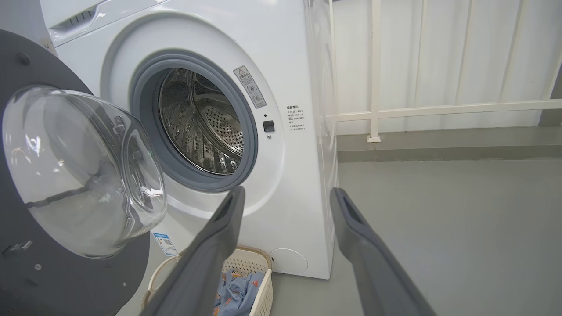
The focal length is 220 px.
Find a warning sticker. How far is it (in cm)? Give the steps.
Position in the image: (240, 71)
Endpoints: (238, 67), (262, 106)
Apparent size = √((262 - 238)² + (106 - 67)²) = 46 px
True size ≈ 8.0 cm
Distance = focal length × true size / apparent size = 220 × 8.0 / 46 = 38.3 cm
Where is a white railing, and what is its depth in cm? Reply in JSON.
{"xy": [463, 108], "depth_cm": 94.7}
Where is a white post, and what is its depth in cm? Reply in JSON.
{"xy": [373, 138], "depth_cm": 113.2}
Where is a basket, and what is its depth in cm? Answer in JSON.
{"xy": [248, 260], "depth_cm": 57.4}
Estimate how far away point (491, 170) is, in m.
0.91
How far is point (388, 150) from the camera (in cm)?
108.9
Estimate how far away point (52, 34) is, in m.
0.45
